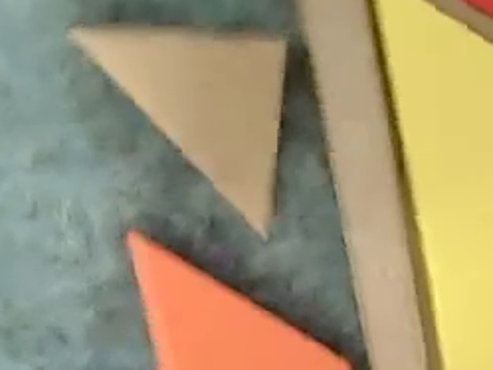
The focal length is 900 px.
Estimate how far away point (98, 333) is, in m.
0.159
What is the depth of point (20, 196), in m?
0.148
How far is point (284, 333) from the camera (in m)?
0.150
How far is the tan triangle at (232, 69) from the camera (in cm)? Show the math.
Actual span ≈ 2.2 cm
Edge pixels: (165, 134), (269, 34)
Apparent span = √((269 - 165)² + (134 - 34)²) = 144 px
Depth = focal length · actual span / apparent span = 900 · 2.2 / 144 = 13.8 cm
